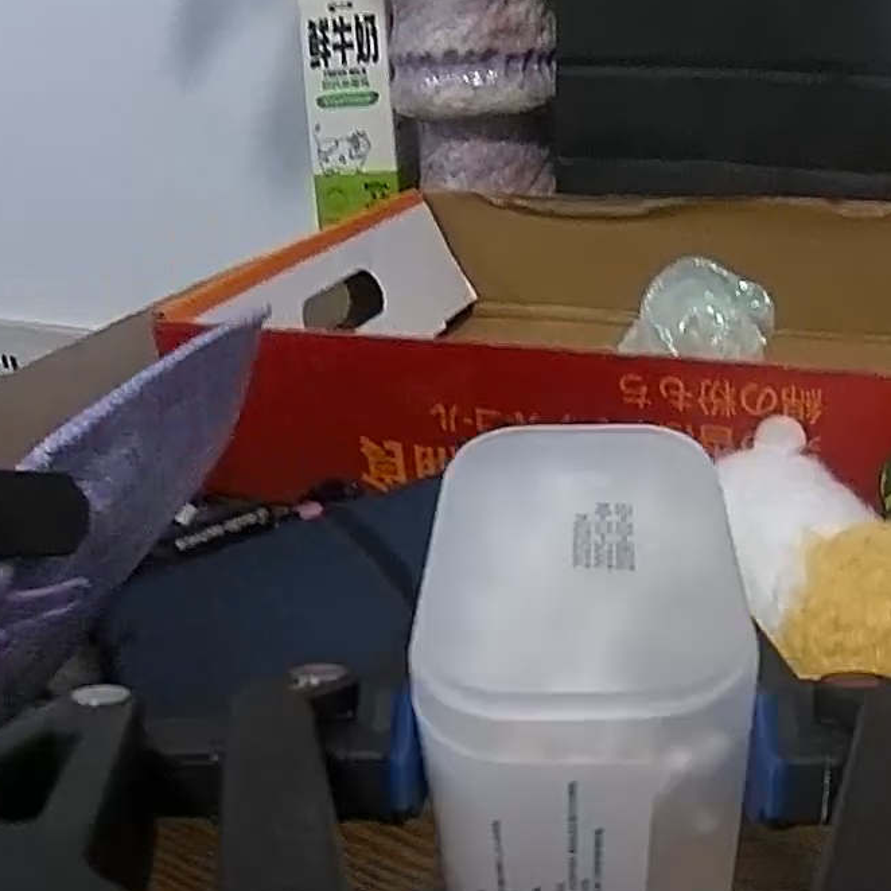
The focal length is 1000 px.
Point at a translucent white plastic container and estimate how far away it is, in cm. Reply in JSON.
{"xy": [580, 635], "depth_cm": 10.3}
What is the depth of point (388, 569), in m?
0.239
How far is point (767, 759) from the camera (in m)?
0.095
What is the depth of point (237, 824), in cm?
6.8
